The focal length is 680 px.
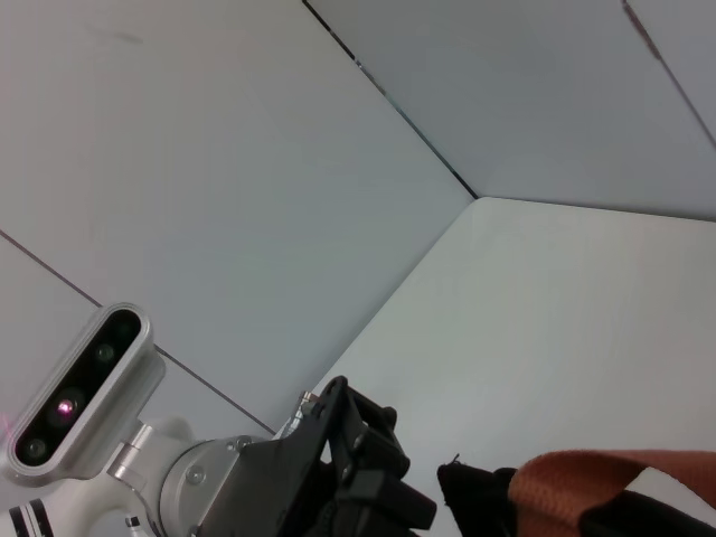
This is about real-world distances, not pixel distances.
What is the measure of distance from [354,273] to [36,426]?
2.058ft

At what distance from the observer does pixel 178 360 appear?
2.723 feet

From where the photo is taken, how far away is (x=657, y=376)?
0.510m

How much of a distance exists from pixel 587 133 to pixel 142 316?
0.463 metres

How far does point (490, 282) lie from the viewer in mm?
754

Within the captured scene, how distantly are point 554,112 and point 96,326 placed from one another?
0.482 metres

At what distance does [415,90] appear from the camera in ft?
2.653

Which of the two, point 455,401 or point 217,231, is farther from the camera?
point 217,231

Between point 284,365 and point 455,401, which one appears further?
point 284,365

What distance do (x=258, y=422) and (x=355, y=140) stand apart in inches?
15.19

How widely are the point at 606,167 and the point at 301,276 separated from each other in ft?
1.305

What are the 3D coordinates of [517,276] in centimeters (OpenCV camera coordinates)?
(16.2, 0.7, 72.5)

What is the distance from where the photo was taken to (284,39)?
808 millimetres

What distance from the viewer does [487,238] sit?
2.701 ft

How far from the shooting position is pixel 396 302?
2.861 ft

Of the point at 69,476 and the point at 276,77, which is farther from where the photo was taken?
the point at 276,77

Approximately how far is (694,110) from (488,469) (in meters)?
0.321

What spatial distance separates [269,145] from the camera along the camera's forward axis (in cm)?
82.3

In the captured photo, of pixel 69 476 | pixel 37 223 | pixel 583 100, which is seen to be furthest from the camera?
pixel 37 223

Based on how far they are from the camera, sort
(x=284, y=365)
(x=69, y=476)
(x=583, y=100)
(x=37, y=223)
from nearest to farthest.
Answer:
(x=69, y=476) < (x=583, y=100) < (x=37, y=223) < (x=284, y=365)

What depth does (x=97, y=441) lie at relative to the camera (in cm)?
31.0

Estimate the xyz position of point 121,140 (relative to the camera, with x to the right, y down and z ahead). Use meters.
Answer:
(-0.271, -0.144, 0.757)

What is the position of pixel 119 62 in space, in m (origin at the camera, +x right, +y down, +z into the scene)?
(-0.267, -0.226, 0.742)
